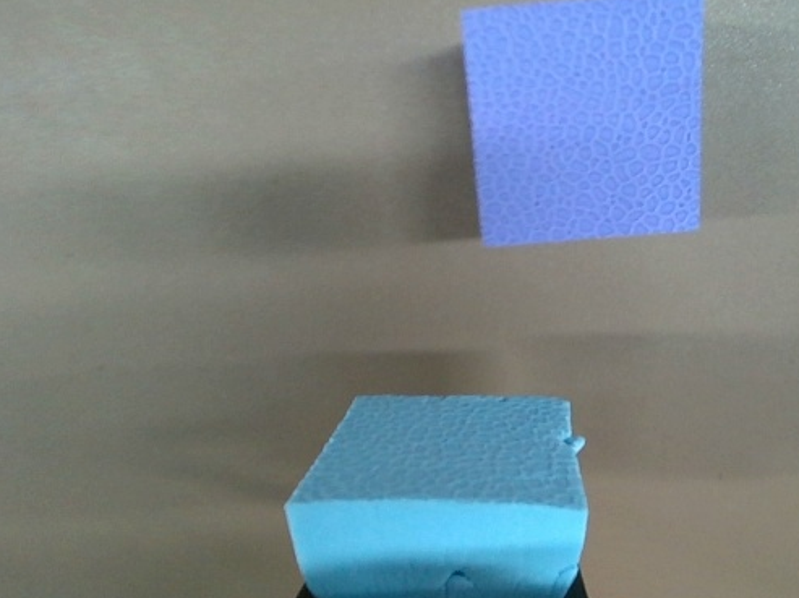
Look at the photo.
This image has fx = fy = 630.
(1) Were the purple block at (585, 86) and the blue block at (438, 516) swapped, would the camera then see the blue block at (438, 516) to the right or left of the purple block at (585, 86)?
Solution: right
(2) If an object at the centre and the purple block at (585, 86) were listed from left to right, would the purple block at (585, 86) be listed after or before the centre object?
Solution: after
